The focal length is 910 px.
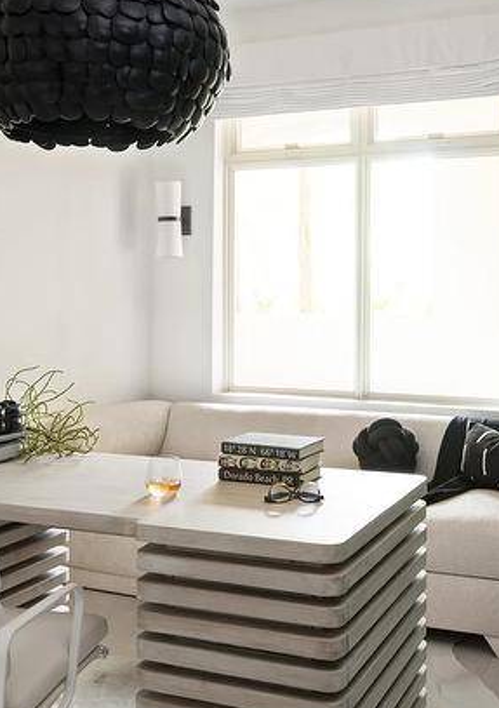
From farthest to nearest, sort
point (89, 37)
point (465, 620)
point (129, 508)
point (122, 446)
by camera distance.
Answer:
point (122, 446) → point (465, 620) → point (129, 508) → point (89, 37)

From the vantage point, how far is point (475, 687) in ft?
9.96

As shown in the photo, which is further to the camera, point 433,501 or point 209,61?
point 433,501

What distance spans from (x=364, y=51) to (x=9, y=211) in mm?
1921

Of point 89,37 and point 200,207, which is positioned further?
point 200,207

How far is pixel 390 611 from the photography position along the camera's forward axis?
2163mm

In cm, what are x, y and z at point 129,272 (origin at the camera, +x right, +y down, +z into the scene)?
(-65, -44, 503)

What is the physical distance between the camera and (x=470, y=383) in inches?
181

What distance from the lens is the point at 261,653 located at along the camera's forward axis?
1871 mm

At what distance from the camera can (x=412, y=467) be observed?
163 inches

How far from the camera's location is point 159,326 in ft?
17.2

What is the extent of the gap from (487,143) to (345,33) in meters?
0.90

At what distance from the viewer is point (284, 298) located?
5.08 m

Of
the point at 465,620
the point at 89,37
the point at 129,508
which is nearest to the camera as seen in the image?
the point at 89,37

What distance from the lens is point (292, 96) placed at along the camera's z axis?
483 cm

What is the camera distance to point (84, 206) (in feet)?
15.2

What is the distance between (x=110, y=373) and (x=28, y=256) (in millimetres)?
894

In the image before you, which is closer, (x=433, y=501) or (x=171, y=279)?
(x=433, y=501)

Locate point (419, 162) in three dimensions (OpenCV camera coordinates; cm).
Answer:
(88, -98, 472)

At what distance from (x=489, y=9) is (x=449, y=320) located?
4.91 feet

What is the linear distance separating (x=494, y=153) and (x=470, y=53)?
0.49 metres

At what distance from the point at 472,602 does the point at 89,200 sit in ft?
8.92

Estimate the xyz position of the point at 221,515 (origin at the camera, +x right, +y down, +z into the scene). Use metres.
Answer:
(-0.06, 0.36, 2.00)
